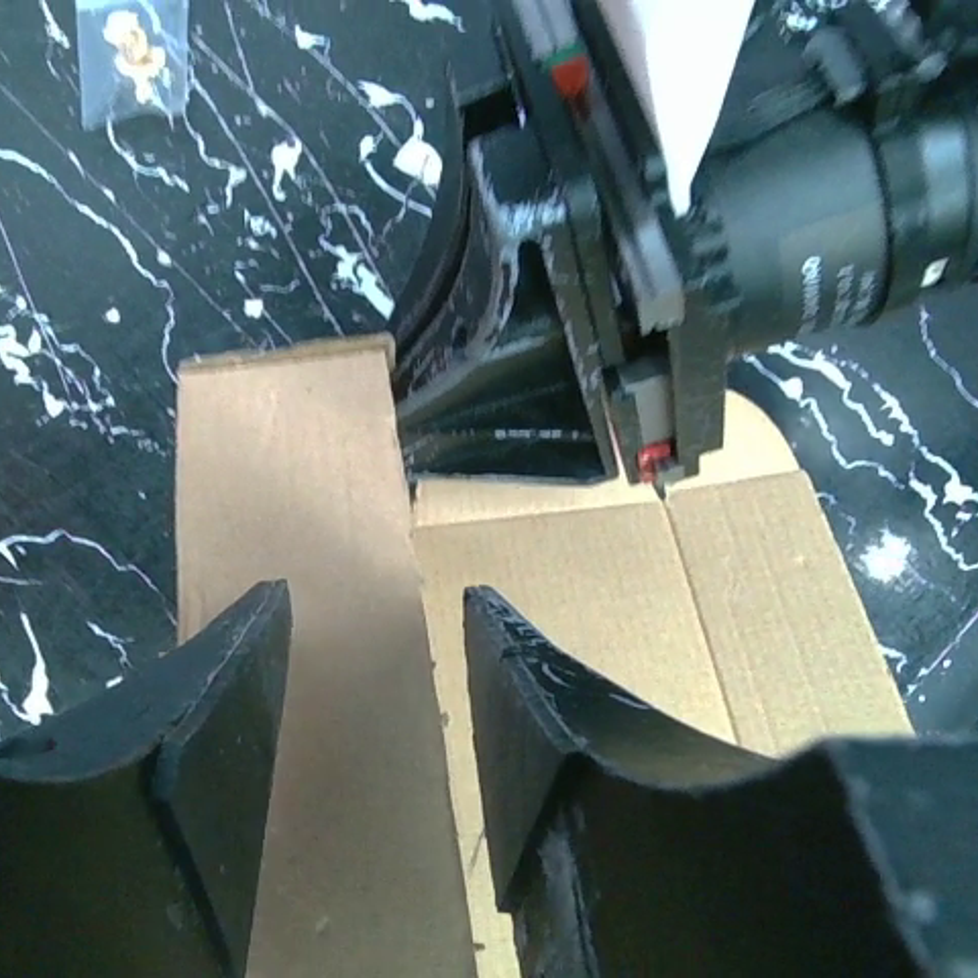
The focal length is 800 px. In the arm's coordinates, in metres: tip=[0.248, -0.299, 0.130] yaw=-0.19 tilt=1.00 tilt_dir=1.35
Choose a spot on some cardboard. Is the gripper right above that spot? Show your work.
Cardboard: pixel (703, 595)
Spot straight below the gripper: (372, 599)
Error right in the image ≈ 0.107 m
Error up in the image ≈ 0.002 m
Image right, in the arm's axes = (cos(yaw), sin(yaw)) = (cos(-0.19), sin(-0.19)) = (0.982, -0.189)
Image up, in the arm's axes = (-sin(yaw), cos(yaw)) = (0.189, 0.982)
Move = error right × image right + error up × image up = 0.107 × (0.982, -0.189) + 0.002 × (0.189, 0.982) = (0.105, -0.018) m
Goal = tip + move = (0.248, -0.299) + (0.105, -0.018) = (0.353, -0.317) m
Length of the move = √(0.105² + (-0.018)²) = 0.107 m
Lined up (within 0.02 m)? 0.107 ≥ 0.02, so no
